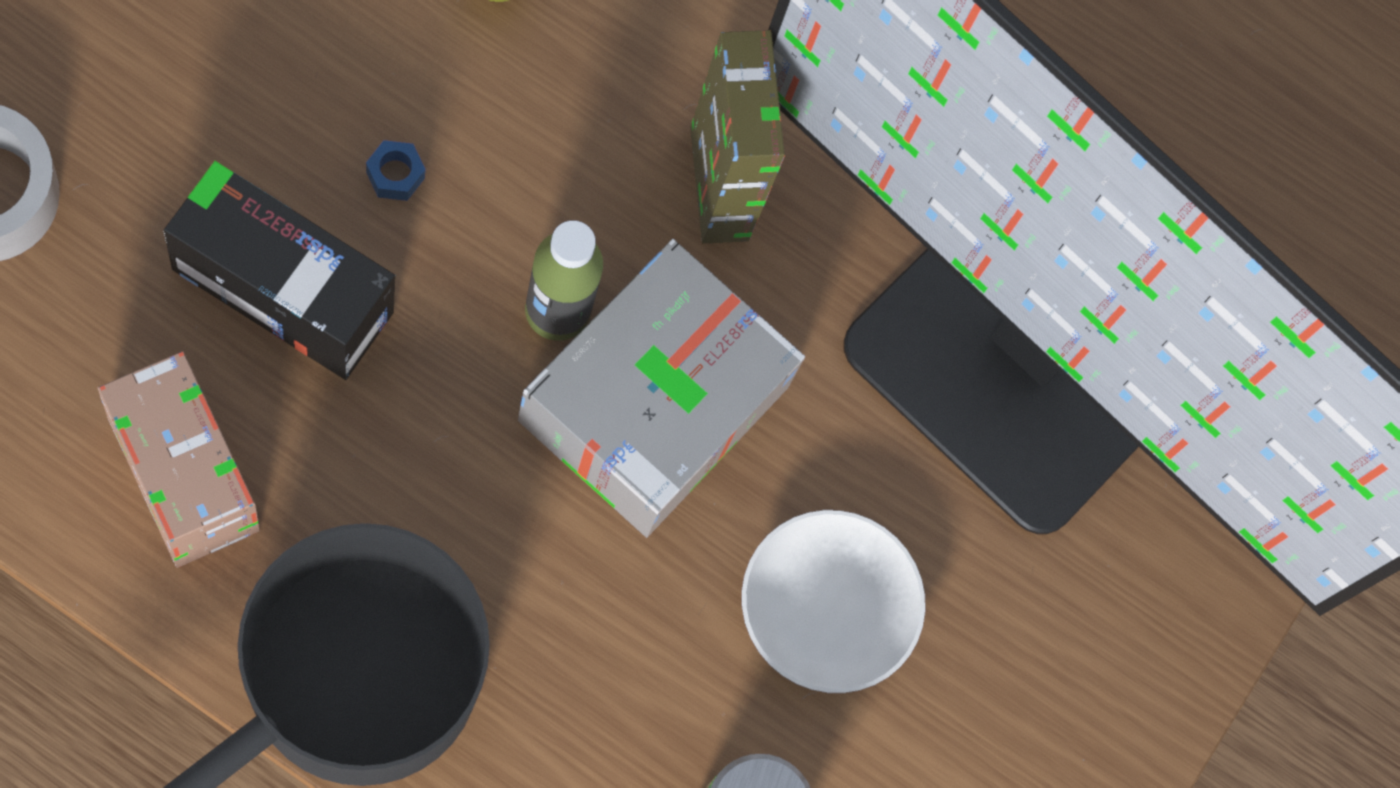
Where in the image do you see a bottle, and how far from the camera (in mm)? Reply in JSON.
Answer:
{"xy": [564, 282], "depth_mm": 1865}

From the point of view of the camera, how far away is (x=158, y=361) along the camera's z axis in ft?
6.075

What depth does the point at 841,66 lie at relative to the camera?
183.3 cm

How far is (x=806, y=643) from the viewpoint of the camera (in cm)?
193.3

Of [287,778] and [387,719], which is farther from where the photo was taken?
[287,778]

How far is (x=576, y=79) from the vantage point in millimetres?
2038

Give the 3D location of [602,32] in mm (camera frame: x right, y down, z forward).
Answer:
(-75, -280, 2052)

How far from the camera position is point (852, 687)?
1897 millimetres

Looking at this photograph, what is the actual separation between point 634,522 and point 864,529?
16.8 cm

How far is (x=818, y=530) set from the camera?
6.368ft

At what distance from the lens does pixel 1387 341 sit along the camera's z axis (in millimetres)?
2060

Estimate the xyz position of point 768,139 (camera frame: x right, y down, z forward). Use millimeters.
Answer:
(48, -177, 1847)

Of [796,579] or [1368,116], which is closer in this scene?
[796,579]

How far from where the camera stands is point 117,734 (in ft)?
8.255

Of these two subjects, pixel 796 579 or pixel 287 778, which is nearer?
pixel 796 579

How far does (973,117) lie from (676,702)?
1.577ft

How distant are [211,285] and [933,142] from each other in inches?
21.10

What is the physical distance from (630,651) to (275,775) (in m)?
0.722
